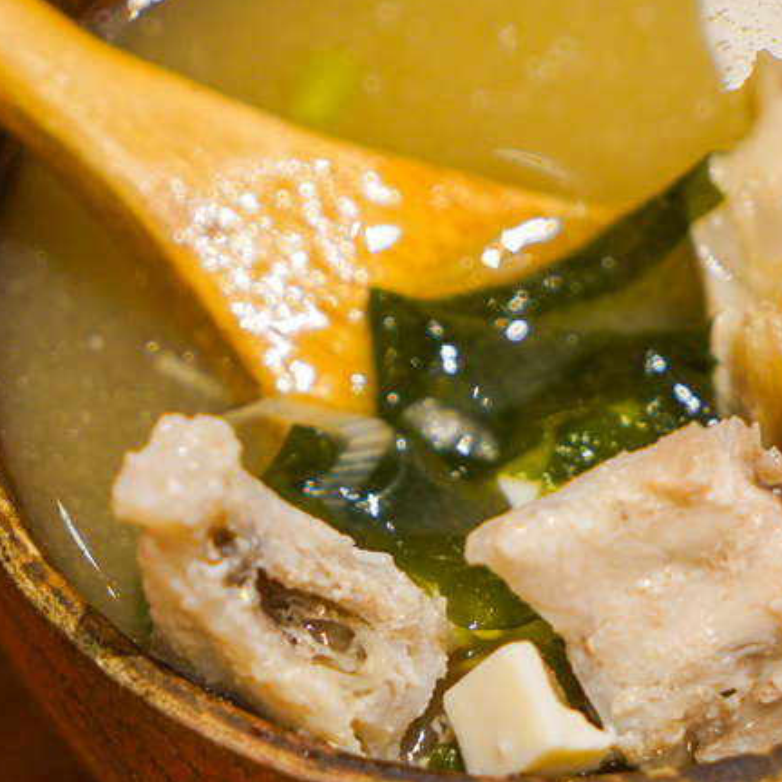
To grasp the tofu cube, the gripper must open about 1.4 centimeters.
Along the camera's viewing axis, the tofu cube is 19.9 centimeters out.
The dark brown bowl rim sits 18.8 centimeters from the camera.
